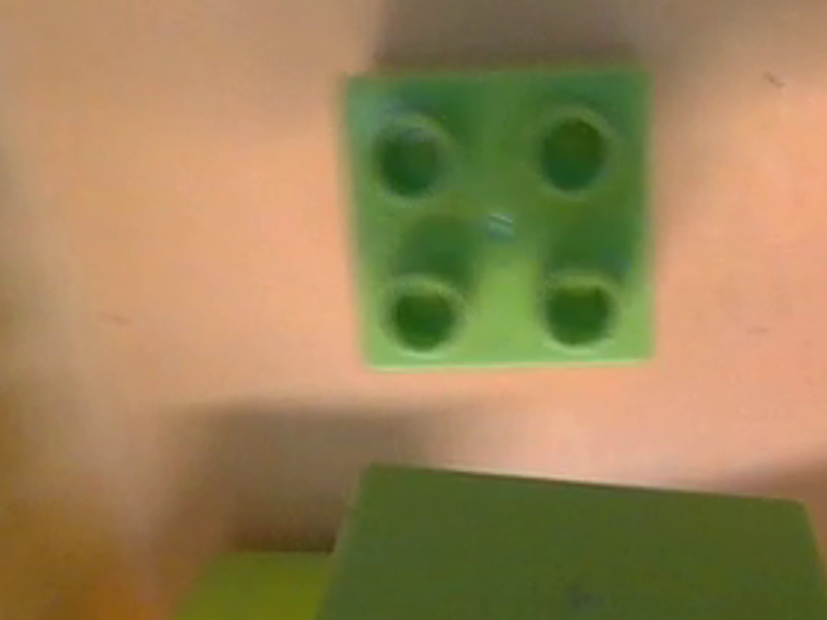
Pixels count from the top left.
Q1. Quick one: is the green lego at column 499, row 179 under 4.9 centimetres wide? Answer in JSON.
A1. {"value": true}

